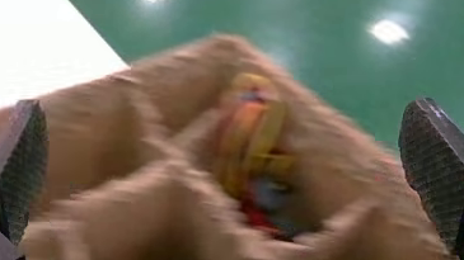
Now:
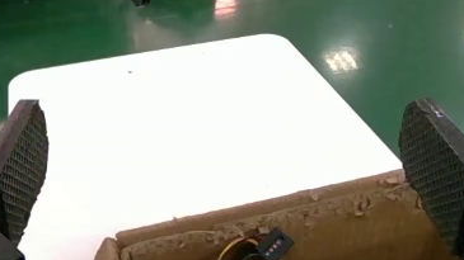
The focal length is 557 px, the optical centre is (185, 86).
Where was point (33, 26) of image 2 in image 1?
out of view
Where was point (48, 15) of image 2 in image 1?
out of view
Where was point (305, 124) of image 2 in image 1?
[49, 55]
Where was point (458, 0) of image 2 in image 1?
out of view
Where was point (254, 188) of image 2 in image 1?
out of view
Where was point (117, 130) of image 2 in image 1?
out of view
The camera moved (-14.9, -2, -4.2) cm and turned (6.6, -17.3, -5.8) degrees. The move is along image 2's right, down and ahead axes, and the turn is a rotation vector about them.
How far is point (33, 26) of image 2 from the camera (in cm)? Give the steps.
Match in image 1: out of view, so can't triangulate
Estimated depth ≈ 288.1 cm
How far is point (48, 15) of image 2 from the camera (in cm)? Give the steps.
Match in image 1: out of view, so can't triangulate
Estimated depth ≈ 298.8 cm
